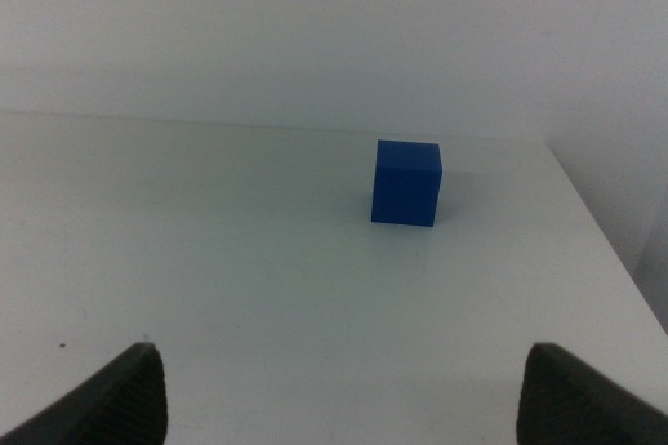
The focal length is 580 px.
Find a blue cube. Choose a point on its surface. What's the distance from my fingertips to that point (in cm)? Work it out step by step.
Where the fingertips would meet: pixel (344, 386), depth ≈ 11.9 cm
Blue cube: pixel (405, 183), depth ≈ 44.8 cm
Ahead = object depth - fingertip depth = 44.8 - 11.9 = 32.9 cm
Right of the fingertips ≈ 6.5 cm
Down from the fingertips ≈ -6.8 cm
Total distance = sqrt(ahead^2 + right^2 + down^2) = sqrt(32.9^2 + 6.5^2 + (-6.8)^2) = 34.2 cm
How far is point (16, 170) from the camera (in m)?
0.523
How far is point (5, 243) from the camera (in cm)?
43.0
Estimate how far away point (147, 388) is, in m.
0.105
